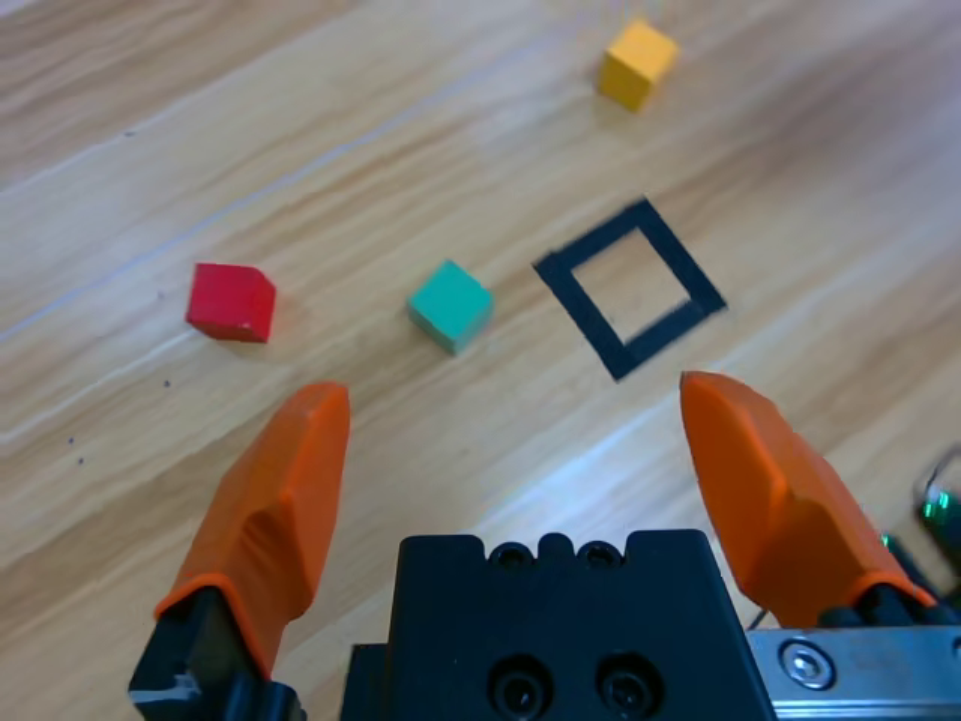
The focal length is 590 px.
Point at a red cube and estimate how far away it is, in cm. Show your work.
Position in the image: (231, 299)
Edges: (190, 295), (273, 309)
Apparent size = √((273 - 190)² + (309 - 295)²) = 84 px
Real size ≈ 5.2 cm
Distance = focal length · real size / apparent size = 590 · 5.2 / 84 = 36.5 cm
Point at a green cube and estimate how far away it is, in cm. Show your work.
Position in the image: (449, 307)
Edges: (428, 333), (476, 280)
Apparent size = √((476 - 428)² + (333 - 280)²) = 72 px
Real size ≈ 4.6 cm
Distance = focal length · real size / apparent size = 590 · 4.6 / 72 = 37.7 cm
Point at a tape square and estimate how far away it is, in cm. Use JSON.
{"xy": [631, 287], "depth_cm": 42.2}
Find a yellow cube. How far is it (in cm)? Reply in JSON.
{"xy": [637, 63], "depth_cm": 42.1}
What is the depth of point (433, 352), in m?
0.41
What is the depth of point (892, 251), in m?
0.43
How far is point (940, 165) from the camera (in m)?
0.45
